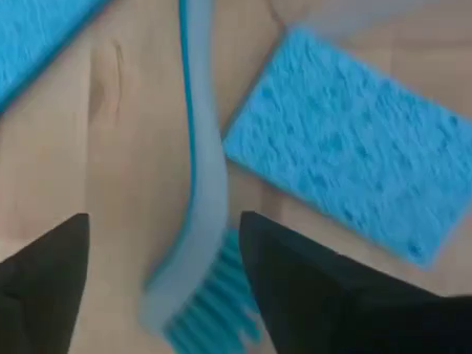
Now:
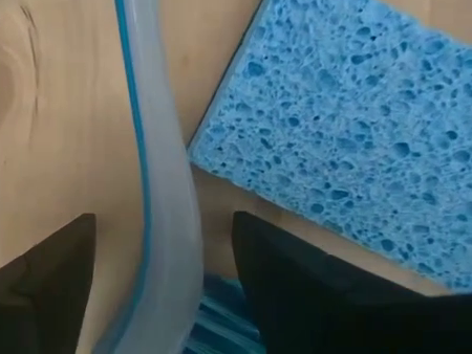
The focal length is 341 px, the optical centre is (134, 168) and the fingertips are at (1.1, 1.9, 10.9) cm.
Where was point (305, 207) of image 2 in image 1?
[295, 187]
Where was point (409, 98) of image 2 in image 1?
[367, 119]
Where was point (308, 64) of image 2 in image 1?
[302, 94]
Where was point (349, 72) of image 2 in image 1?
[328, 101]
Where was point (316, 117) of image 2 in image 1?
[305, 129]
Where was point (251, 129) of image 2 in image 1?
[261, 133]
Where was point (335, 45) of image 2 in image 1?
[320, 83]
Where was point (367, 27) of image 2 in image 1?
[342, 74]
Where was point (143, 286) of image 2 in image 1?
[179, 248]
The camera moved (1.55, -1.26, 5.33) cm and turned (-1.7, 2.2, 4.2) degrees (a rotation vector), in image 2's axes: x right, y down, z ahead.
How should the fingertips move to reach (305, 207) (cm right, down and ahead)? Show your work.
In image 1: (295, 187)
Lens distortion: small
Without the rotation = (295, 187) rotated by (1.7, -2.2, -4.2) degrees = (280, 165)
Disparity in y = 165 - 207 = -42 px
Pixels from centre = 165 - 168 = -3 px
Depth = (focal length * move down - pixels from centre * move ahead) / disparity = (341 * (-1.26) - (-3) * 5.33) / (-42) = (-429.66 - (-15.99)) / (-42) = -413.67 / (-42) = 9.8 cm
Right of the camera = (x - centre x) * depth / focal length = (305 - 134) * 9.8 / 341 = 4.9 cm
Down from the camera = (y - centre y) * depth / focal length = (207 - 168) * 9.8 / 341 = 1.1 cm
Offset = (right, down, depth) - fingertips = (4.9, 1.1, 9.8) - (1.1, 1.9, 10.9) = (3.8, -0.8, -1.1) cm
Is that point where the fingertips would close? maybe
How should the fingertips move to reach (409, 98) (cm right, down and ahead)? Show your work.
In image 1: (367, 119)
Lens distortion: small
Without the rotation = (367, 119) rotated by (1.7, -2.2, -4.2) degrees = (345, 94)
Disparity in x = 345 - 409 = -64 px
Pixels from centre = 345 - 134 = 211 px
Depth = (focal length * move right - pixels from centre * move ahead) / disparity = (341 * 1.55 - 211 * 5.33) / (-64) = (528.55 - 1124.63) / (-64) = -596.08 / (-64) = 9.3 cm
Right of the camera: about 7.7 cm
Down from the camera: about -1.9 cm
Offset = (right, down, depth) - fingertips = (7.7, -1.9, 9.3) - (1.1, 1.9, 10.9) = (6.6, -3.8, -1.6) cm
Is that point where the fingertips would close? no
